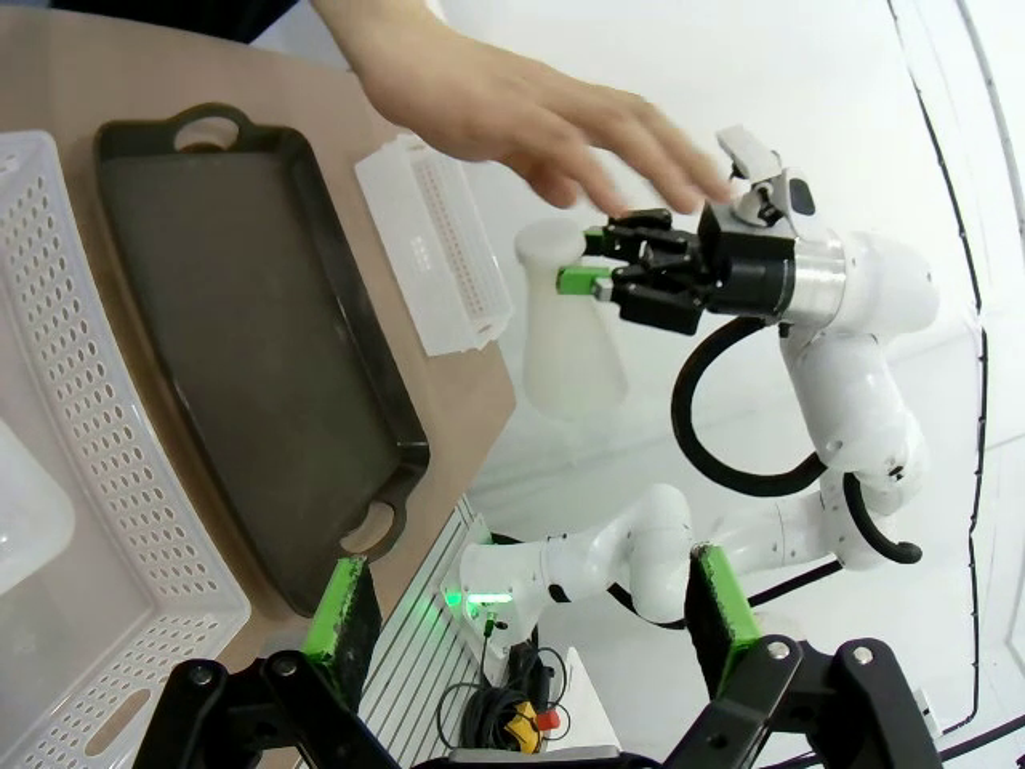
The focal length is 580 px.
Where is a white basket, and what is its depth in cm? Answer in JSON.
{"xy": [418, 196], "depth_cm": 66.5}
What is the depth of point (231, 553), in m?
0.372
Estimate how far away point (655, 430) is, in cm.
193.4
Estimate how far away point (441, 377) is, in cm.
77.4
